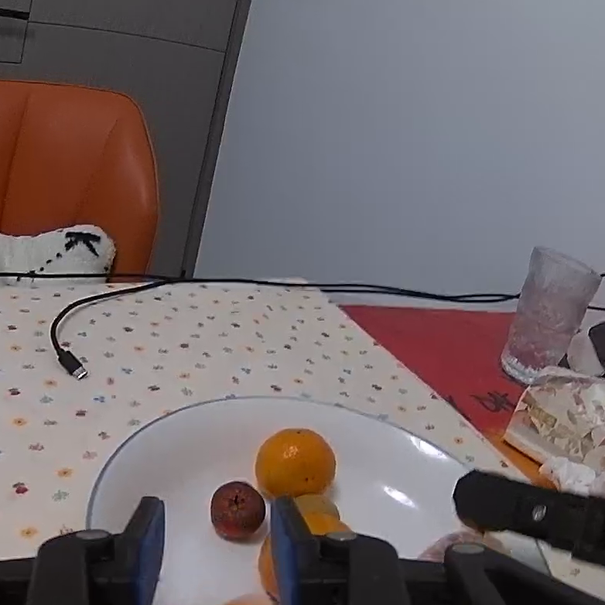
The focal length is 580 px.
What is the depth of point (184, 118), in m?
1.647
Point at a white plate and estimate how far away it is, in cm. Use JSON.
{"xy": [392, 487], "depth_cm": 29.9}
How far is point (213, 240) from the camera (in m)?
1.799
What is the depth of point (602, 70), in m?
0.664
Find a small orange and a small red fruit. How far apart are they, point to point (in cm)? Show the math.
Small orange: pixel (294, 463), depth ≈ 27.2 cm
Small red fruit: pixel (237, 507), depth ≈ 25.3 cm
Gap across the image ≈ 3.2 cm
Depth gap = 27.2 - 25.3 = 1.9 cm
Total distance = sqrt(gap across the image^2 + depth gap^2) = sqrt(3.2^2 + 1.9^2) = 3.7 cm
